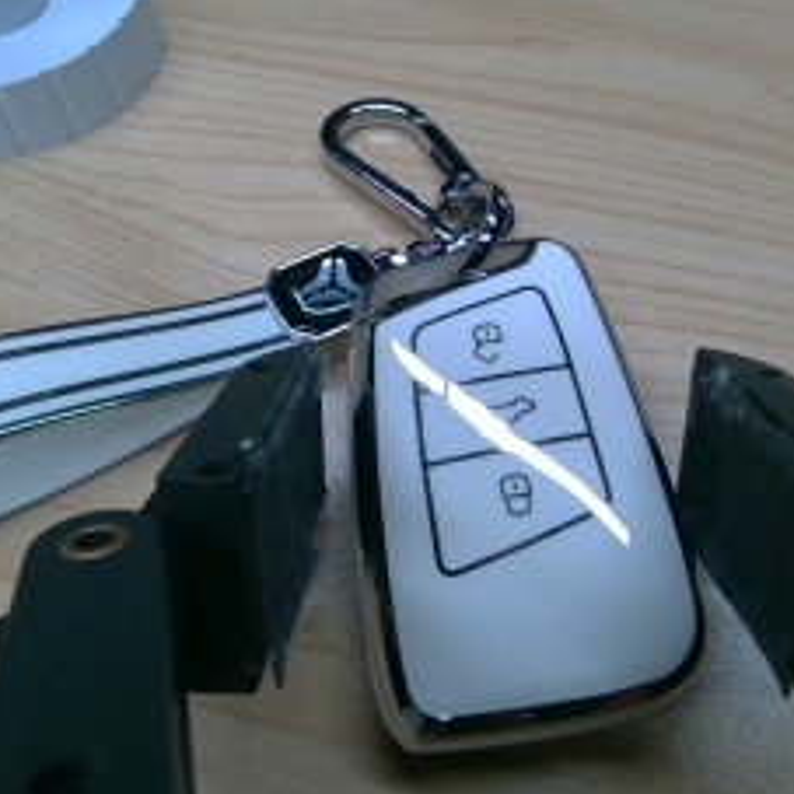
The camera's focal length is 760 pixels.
Any idea how wide the white key fob located at x=529, y=592 is (centimeters)? Answer in JSON.
Answer: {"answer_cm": 3.8}
What's the physical length of the white key fob located at x=529, y=592 (centimeters)? Answer in JSON.
Answer: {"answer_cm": 5.9}
Which is nearest the camera out of the chrome carabiner located at x=463, y=225 and the white key fob located at x=529, y=592? Answer in JSON.
Answer: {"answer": "white key fob"}
need distance the white key fob located at x=529, y=592 to the chrome carabiner located at x=463, y=225
In centimeters, please. Answer in JSON.
Answer: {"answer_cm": 7.0}
